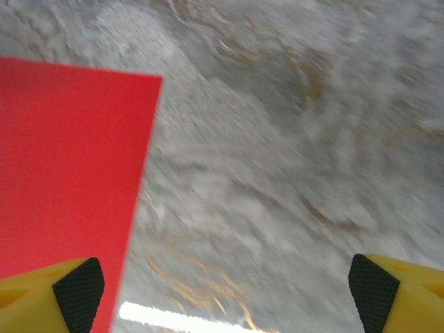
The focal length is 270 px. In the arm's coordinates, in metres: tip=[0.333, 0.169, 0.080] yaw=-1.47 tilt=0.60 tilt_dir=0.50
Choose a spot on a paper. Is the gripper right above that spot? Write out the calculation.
Paper: at (66, 174)
Where the gripper would land: (254, 239)
Error right in the picture: about -0.133 m
Error up in the picture: about 0.042 m
Picture right, in the arm's axes = (cos(yaw), sin(yaw)) = (cos(-1.47), sin(-1.47)) = (0.101, -0.995)
Picture up, in the arm's axes = (-sin(yaw), cos(yaw)) = (0.995, 0.101)
Move = error right * picture right + error up * picture up = -0.133 * (0.101, -0.995) + 0.042 * (0.995, 0.101) = (0.028, 0.137) m
Goal = tip + move = (0.333, 0.169) + (0.028, 0.137) = (0.361, 0.306) m
Length of the move = sqrt(0.028^2 + 0.137^2) = 0.140 m
Lined up (within 0.02 m)? 0.140 >= 0.02, so no
